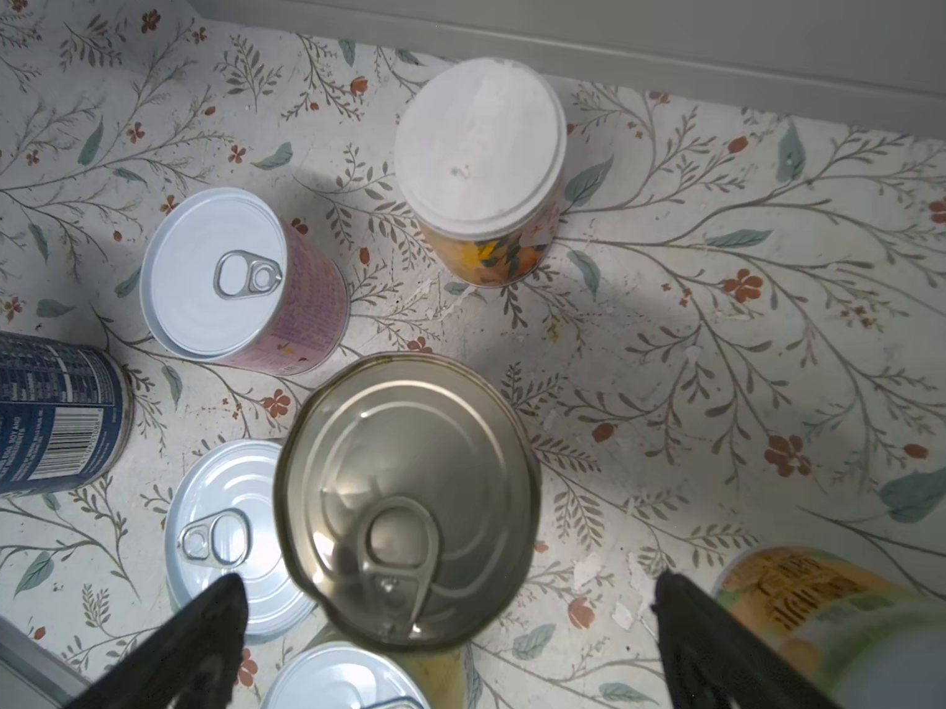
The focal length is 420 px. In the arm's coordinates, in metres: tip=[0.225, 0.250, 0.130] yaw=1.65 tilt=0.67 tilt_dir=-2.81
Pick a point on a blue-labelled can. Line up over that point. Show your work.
Blue-labelled can: at (4, 410)
Where the gripper would land: (459, 579)
Error right in the picture ≈ -0.221 m
Error up in the picture ≈ 0.048 m
Picture right, in the arm's axes = (cos(yaw), sin(yaw)) = (cos(1.65), sin(1.65)) = (-0.079, 0.997)
Picture up, in the arm's axes = (-sin(yaw), cos(yaw)) = (-0.997, -0.079)
Move = error right · picture right + error up · picture up = -0.221 · (-0.079, 0.997) + 0.048 · (-0.997, -0.079) = (-0.030, -0.224) m
New position = tip + move = (0.225, 0.250) + (-0.030, -0.224) = (0.195, 0.026) m
Length of the move = √((-0.030)² + (-0.224)²) = 0.226 m
Lined up before moving (within 0.02 m)? 0.226 ≥ 0.02, so no
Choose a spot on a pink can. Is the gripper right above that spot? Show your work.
Pink can: at (242, 291)
Where the gripper would land: (459, 579)
Error right in the picture ≈ -0.102 m
Error up in the picture ≈ 0.093 m
Picture right, in the arm's axes = (cos(yaw), sin(yaw)) = (cos(1.65), sin(1.65)) = (-0.079, 0.997)
Picture up, in the arm's axes = (-sin(yaw), cos(yaw)) = (-0.997, -0.079)
Move = error right · picture right + error up · picture up = -0.102 · (-0.079, 0.997) + 0.093 · (-0.997, -0.079) = (-0.085, -0.109) m
New position = tip + move = (0.225, 0.250) + (-0.085, -0.109) = (0.140, 0.141) m
Length of the move = √((-0.085)² + (-0.109)²) = 0.138 m
Lined up (within 0.02 m)? 0.138 ≥ 0.02, so no
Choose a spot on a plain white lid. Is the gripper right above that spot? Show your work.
Plain white lid: at (481, 132)
Where the gripper would land: (459, 579)
Error right in the picture ≈ 0.006 m
Error up in the picture ≈ 0.138 m
Picture right, in the arm's axes = (cos(yaw), sin(yaw)) = (cos(1.65), sin(1.65)) = (-0.079, 0.997)
Picture up, in the arm's axes = (-sin(yaw), cos(yaw)) = (-0.997, -0.079)
Move = error right · picture right + error up · picture up = 0.006 · (-0.079, 0.997) + 0.138 · (-0.997, -0.079) = (-0.138, -0.005) m
New position = tip + move = (0.225, 0.250) + (-0.138, -0.005) = (0.087, 0.245) m
Length of the move = √((-0.138)² + (-0.005)²) = 0.138 m
Lined up (within 0.02 m)? 0.138 ≥ 0.02, so no
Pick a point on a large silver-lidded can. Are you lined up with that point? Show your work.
Large silver-lidded can: at (407, 482)
Where the gripper would land: (459, 579)
Error right in the picture ≈ -0.013 m
Error up in the picture ≈ 0.022 m
Picture right, in the arm's axes = (cos(yaw), sin(yaw)) = (cos(1.65), sin(1.65)) = (-0.079, 0.997)
Picture up, in the arm's axes = (-sin(yaw), cos(yaw)) = (-0.997, -0.079)
Move = error right · picture right + error up · picture up = -0.013 · (-0.079, 0.997) + 0.022 · (-0.997, -0.079) = (-0.021, -0.015) m
New position = tip + move = (0.225, 0.250) + (-0.021, -0.015) = (0.204, 0.235) m
Length of the move = √((-0.021)² + (-0.015)²) = 0.026 m
Lined up (within 0.02 m)? 0.026 ≥ 0.02, so no
